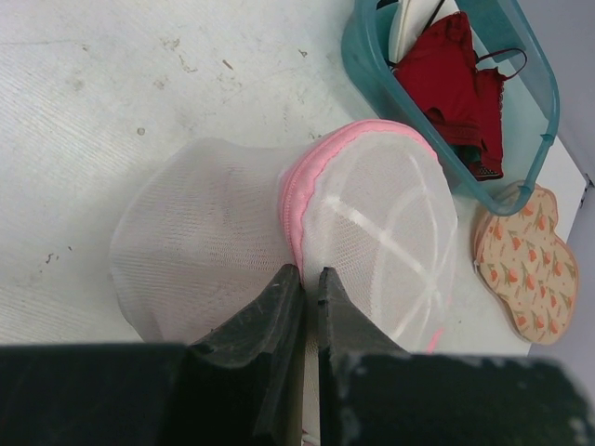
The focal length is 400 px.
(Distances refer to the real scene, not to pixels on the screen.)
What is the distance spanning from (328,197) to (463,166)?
0.375 meters

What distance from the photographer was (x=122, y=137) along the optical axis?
0.363m

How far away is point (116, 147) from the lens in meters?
0.361

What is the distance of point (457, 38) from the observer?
0.474 meters

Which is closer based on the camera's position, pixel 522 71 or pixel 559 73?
pixel 522 71

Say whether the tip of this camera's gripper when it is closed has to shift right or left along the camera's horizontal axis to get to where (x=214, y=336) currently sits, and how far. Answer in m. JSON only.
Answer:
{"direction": "left", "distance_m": 0.022}

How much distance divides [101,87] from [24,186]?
10.2 cm

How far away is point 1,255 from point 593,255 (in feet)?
3.082

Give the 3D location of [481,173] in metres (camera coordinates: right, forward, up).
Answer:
(0.261, 0.555, 0.071)

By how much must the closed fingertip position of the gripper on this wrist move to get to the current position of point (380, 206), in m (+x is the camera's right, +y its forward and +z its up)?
(0.028, 0.012, 0.025)

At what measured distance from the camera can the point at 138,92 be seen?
1.209 feet

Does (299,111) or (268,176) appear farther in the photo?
(299,111)

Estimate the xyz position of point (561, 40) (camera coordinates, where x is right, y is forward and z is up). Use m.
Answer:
(0.415, 0.601, 0.287)

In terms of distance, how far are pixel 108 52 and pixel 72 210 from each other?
13.8 cm

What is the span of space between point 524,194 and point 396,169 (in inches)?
18.45

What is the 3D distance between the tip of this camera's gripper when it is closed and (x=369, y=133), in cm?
6.2

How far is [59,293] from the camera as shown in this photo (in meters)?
0.344

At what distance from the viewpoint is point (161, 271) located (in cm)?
19.2

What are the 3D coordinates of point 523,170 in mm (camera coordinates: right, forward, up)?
(339, 579, 79)

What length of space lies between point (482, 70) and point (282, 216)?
1.727 feet

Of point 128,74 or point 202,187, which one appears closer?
point 202,187

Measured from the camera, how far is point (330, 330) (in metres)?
0.084

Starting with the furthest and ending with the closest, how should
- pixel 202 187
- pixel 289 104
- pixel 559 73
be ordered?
pixel 559 73 → pixel 289 104 → pixel 202 187

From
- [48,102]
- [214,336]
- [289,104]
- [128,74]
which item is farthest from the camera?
[289,104]

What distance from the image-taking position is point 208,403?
0.143 ft

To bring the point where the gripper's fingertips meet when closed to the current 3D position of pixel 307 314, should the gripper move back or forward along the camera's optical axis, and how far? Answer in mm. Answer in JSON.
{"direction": "back", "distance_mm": 21}

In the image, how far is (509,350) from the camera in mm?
679
